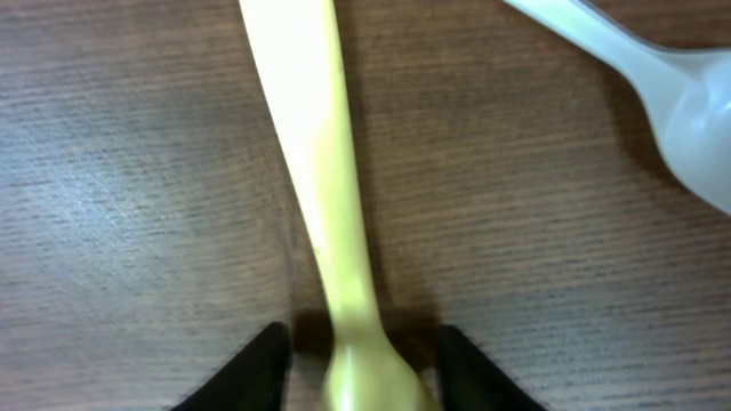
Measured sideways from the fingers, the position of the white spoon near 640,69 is 7 cm to the right.
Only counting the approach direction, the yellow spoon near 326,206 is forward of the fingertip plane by 1 cm.
